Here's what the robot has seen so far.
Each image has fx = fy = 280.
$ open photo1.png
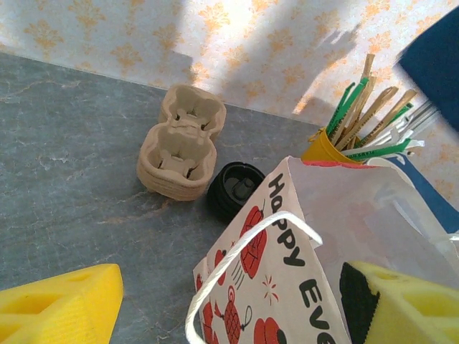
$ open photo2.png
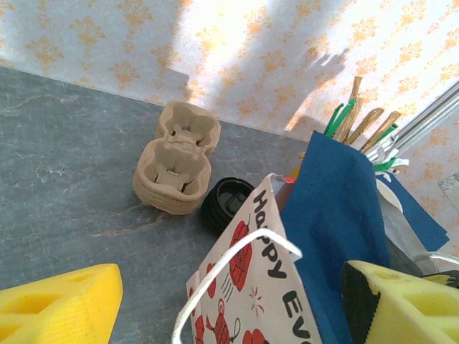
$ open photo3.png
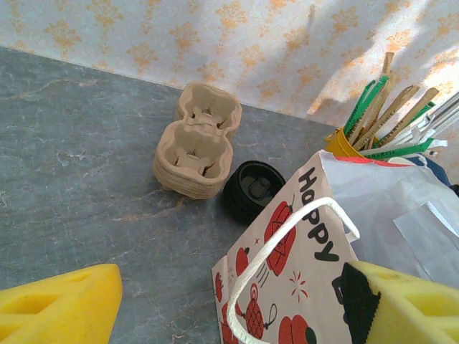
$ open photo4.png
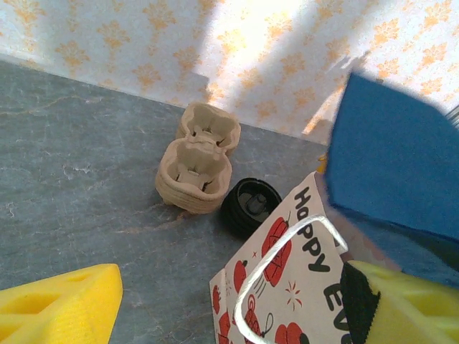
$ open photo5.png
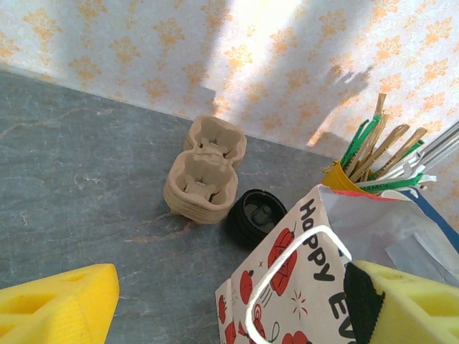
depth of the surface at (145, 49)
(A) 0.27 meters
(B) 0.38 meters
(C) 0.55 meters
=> C
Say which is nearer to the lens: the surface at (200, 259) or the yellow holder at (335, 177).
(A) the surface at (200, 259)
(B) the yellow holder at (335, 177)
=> A
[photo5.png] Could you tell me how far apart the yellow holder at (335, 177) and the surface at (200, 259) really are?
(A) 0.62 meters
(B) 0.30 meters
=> B
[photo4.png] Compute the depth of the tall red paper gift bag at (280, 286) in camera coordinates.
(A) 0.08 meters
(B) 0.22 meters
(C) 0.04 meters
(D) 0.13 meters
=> B
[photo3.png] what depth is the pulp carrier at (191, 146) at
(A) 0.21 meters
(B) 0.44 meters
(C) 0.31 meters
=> B
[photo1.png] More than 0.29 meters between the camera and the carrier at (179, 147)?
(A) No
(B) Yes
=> B
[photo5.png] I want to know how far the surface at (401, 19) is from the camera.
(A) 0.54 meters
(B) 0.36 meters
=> A
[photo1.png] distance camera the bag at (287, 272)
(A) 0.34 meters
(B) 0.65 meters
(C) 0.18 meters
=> C
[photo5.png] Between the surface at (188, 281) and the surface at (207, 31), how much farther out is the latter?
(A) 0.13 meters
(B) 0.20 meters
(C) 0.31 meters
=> A
